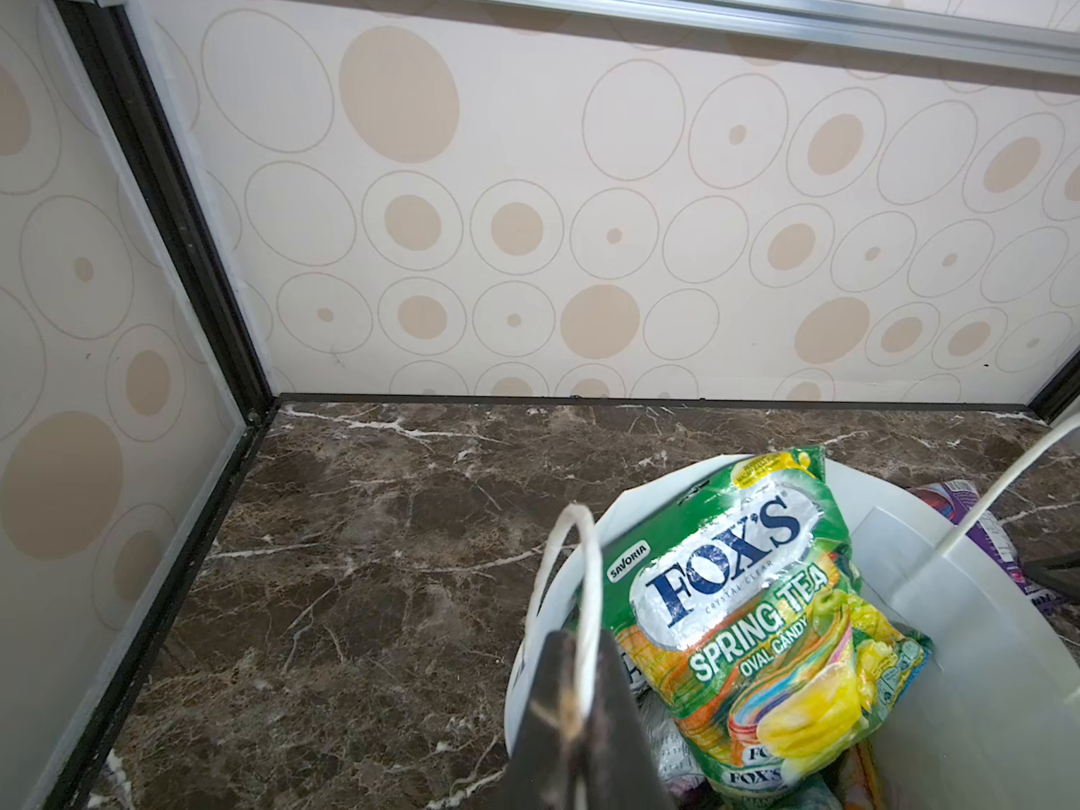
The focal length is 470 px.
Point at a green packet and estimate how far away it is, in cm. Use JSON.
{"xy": [778, 666], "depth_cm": 20.3}
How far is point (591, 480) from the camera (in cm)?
55.3
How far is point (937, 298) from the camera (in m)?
0.651
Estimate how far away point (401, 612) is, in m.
0.423
